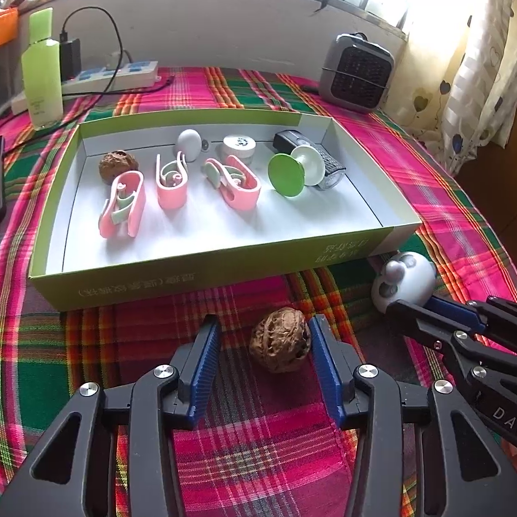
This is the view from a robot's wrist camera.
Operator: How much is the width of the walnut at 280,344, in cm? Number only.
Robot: 2.6
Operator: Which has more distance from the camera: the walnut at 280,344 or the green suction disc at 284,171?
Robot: green suction disc
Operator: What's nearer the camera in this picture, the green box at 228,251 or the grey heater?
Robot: green box
